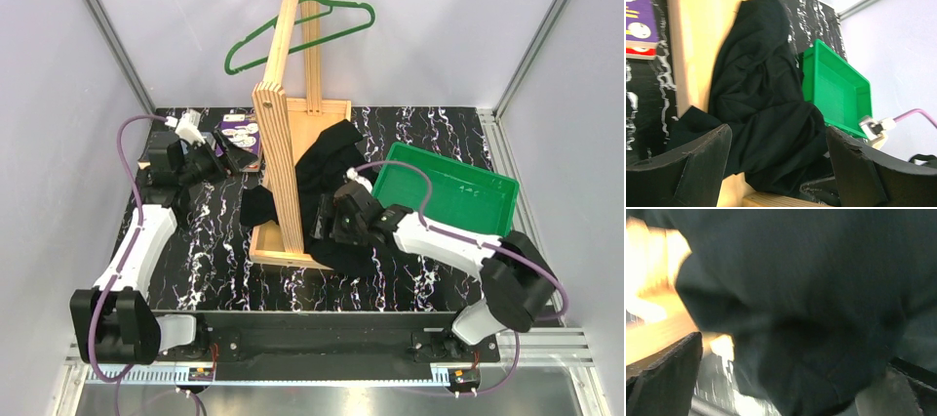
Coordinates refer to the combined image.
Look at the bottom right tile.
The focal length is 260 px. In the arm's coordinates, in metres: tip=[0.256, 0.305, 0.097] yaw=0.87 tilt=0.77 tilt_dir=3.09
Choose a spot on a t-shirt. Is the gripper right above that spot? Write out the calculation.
T-shirt: pixel (824, 247)
Where the gripper would land: (771, 341)
Gap right in the image ≈ 0.029 m
Gap up in the image ≈ 0.054 m
Image right, in the arm's axes = (cos(yaw), sin(yaw)) = (cos(0.87), sin(0.87)) = (0.645, 0.764)
Image up, in the arm's axes = (-sin(yaw), cos(yaw)) = (-0.764, 0.645)
Move = gap right * image right + gap up * image up = 0.029 * (0.645, 0.764) + 0.054 * (-0.764, 0.645) = (-0.023, 0.057) m
Target = tip + move = (0.256, 0.305) + (-0.023, 0.057) = (0.233, 0.362) m
Length of the move = sqrt((-0.023)^2 + 0.057^2) = 0.061 m
Lined up (within 0.02 m)? 0.061 >= 0.02, so no
